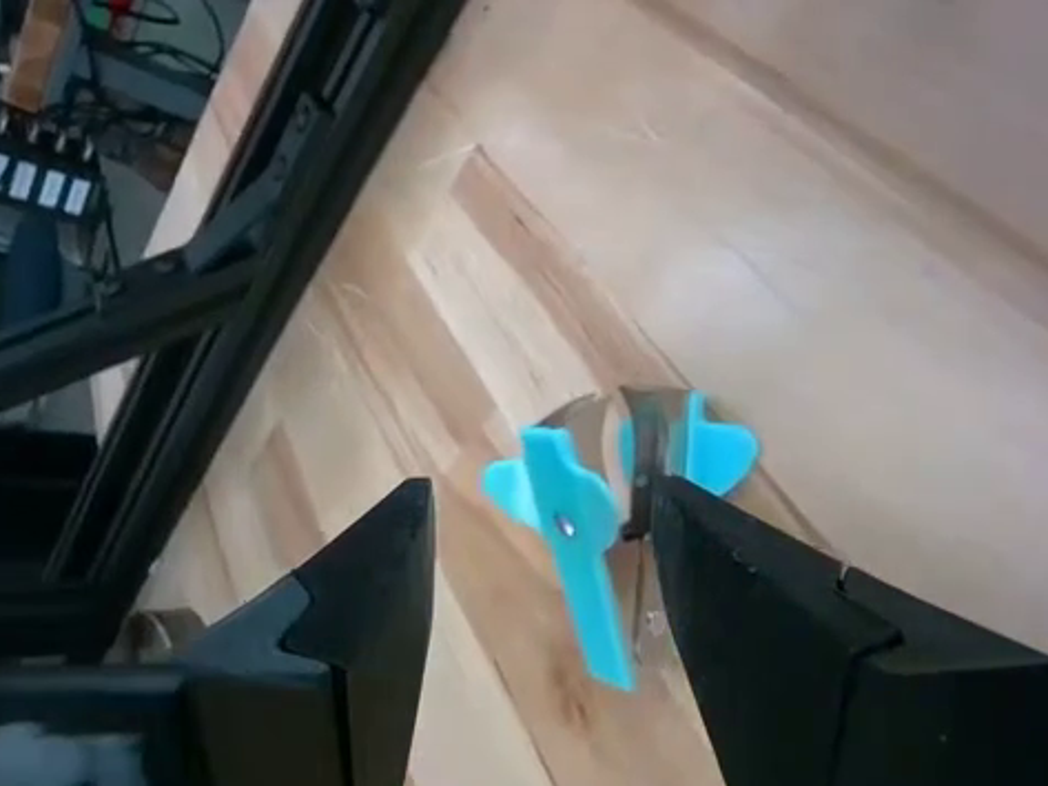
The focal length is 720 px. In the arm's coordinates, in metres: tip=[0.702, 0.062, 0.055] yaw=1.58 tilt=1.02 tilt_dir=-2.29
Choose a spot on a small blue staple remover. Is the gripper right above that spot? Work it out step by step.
Small blue staple remover: at (594, 528)
Where the gripper would land: (631, 522)
Offset right in the picture ≈ -0.007 m
Offset up in the picture ≈ -0.001 m
Picture right, in the arm's axes = (cos(yaw), sin(yaw)) = (cos(1.58), sin(1.58)) = (-0.009, 1.000)
Picture up, in the arm's axes = (-sin(yaw), cos(yaw)) = (-1.000, -0.009)
Move = offset right × picture right + offset up × picture up = -0.007 × (-0.009, 1.000) + (-0.001) × (-1.000, -0.009) = (0.001, -0.007) m
New position = tip + move = (0.702, 0.062) + (0.001, -0.007) = (0.703, 0.055) m
Length of the move = √(0.001² + (-0.007)²) = 0.007 m
Lined up (within 0.02 m)? 0.007 < 0.02, so yes
